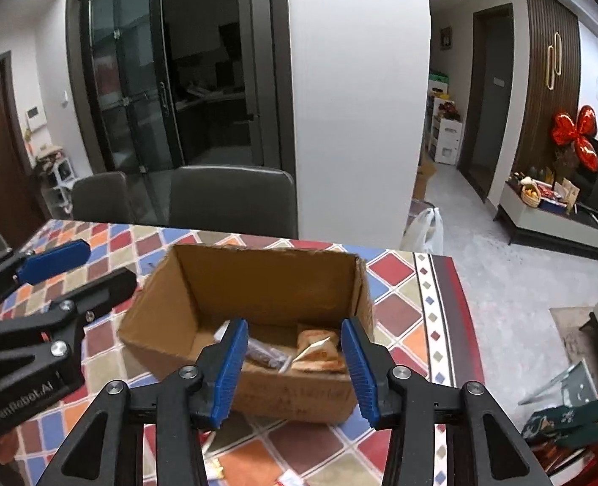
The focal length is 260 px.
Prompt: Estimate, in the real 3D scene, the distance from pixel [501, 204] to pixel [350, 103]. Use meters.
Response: Close to 1.703 m.

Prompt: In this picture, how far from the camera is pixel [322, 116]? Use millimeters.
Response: That's 1068 mm.

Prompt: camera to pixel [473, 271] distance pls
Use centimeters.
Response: 142.4 cm or so.

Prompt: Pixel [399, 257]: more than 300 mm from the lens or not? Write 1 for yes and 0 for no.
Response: 1

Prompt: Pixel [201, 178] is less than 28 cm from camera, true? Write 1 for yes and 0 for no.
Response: 0

